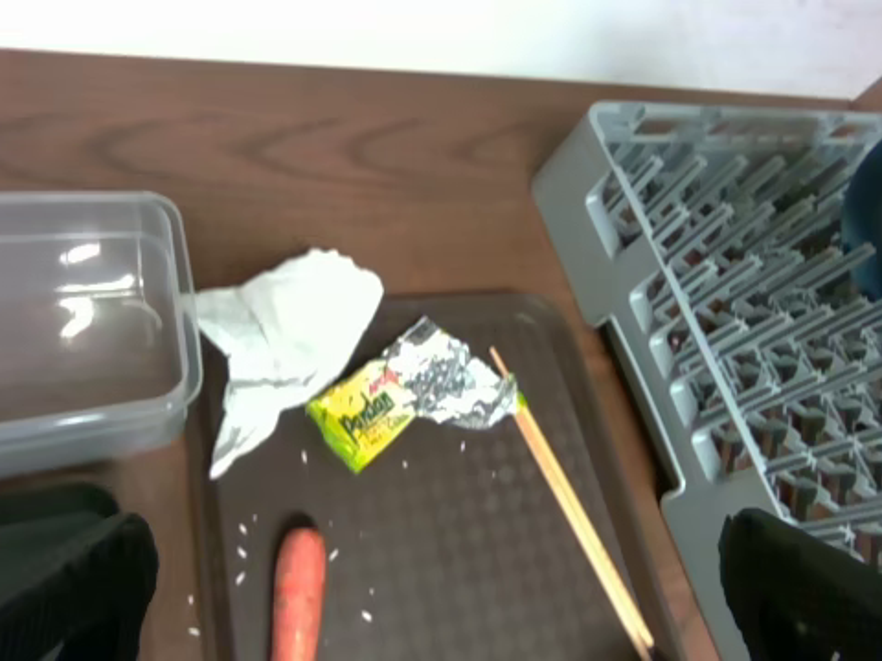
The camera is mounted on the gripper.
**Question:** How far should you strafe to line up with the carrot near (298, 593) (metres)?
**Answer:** 0.080 left

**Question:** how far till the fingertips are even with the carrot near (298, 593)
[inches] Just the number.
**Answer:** 6.6

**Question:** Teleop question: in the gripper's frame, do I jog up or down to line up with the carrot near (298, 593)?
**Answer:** down

